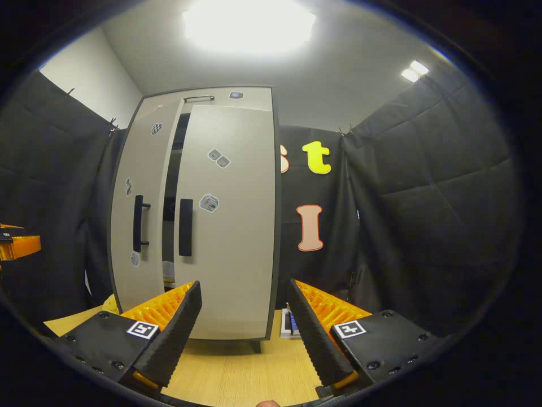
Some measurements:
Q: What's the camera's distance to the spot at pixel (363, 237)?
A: around 40 inches
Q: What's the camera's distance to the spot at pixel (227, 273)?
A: around 15 inches
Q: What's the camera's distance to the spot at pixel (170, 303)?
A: around 4 inches
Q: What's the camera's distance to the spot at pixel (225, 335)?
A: around 14 inches
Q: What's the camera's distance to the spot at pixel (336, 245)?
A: around 42 inches
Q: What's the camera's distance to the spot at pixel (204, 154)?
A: around 17 inches
